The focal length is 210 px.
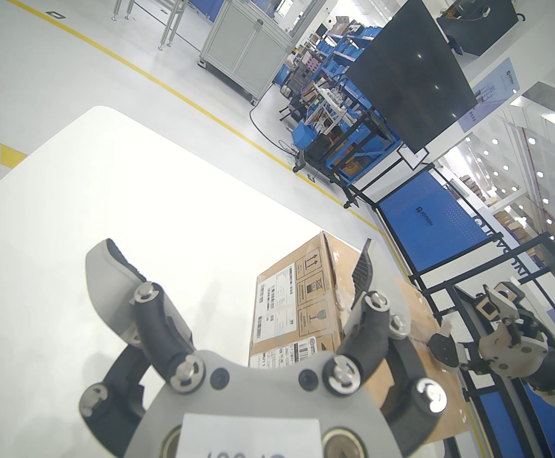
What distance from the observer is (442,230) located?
110.74 inches

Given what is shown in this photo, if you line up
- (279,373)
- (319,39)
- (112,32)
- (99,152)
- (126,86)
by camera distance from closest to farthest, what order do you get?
(279,373), (99,152), (126,86), (112,32), (319,39)

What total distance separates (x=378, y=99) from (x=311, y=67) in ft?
10.755

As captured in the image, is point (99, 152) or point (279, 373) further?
point (99, 152)

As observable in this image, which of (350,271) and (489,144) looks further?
(489,144)

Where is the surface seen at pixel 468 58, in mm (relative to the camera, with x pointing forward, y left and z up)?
(2497, -2792, 2401)

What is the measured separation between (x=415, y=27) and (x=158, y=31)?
2.994 metres

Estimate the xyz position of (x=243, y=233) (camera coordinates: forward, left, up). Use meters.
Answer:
(0.434, 0.045, -0.001)

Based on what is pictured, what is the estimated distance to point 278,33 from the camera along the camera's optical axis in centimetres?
247.4

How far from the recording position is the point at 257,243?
44.2cm

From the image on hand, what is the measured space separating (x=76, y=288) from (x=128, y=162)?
0.226 m

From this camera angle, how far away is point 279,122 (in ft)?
10.830

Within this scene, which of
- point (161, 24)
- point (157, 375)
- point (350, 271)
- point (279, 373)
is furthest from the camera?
point (161, 24)

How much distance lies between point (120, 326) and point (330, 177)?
3.180 metres

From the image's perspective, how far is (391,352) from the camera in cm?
7.6

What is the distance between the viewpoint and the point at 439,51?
176.1cm

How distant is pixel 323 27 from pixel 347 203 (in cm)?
498.9

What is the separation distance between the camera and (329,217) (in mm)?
2415

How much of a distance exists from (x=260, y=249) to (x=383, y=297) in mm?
361

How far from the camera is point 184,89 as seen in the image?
2.085 metres

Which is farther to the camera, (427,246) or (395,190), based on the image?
(395,190)

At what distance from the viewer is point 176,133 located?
160.5 centimetres

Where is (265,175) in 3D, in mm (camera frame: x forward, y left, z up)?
(2078, -4, 575)
